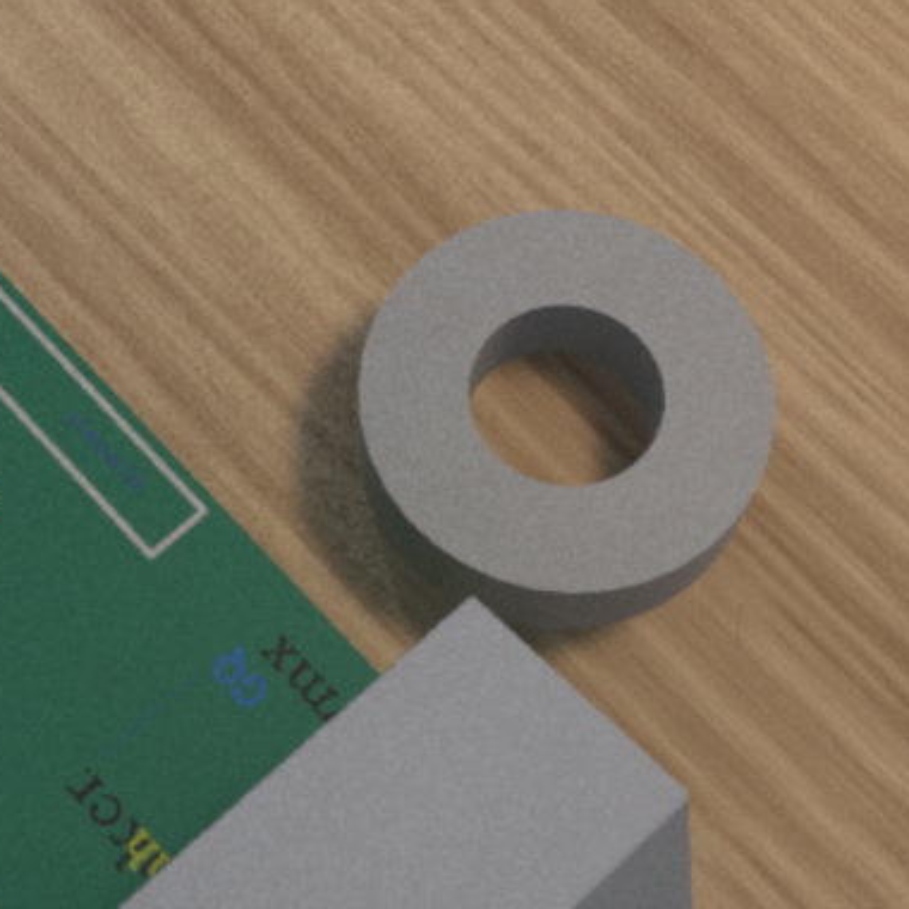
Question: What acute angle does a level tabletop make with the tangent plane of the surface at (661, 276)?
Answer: around 0 deg

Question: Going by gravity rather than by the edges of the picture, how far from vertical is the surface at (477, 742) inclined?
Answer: around 77 deg

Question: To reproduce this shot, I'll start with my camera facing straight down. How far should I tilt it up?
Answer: around 22 deg

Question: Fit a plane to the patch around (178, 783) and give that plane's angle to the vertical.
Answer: around 90 deg

